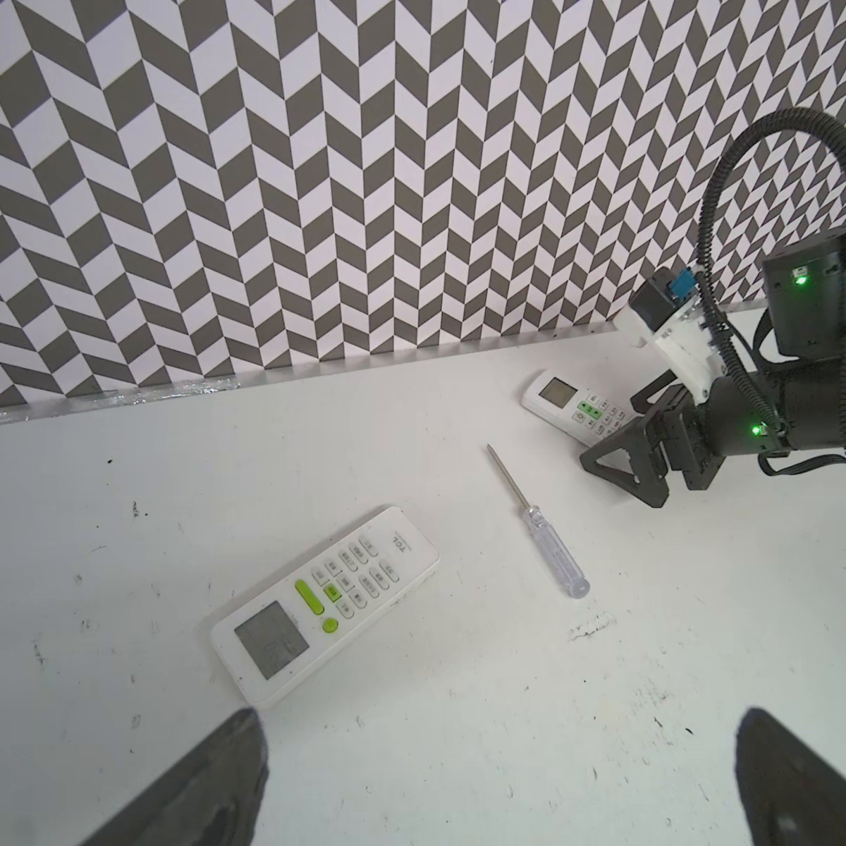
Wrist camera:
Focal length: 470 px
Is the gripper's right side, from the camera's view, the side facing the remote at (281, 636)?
no
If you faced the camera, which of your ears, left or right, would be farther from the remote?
left
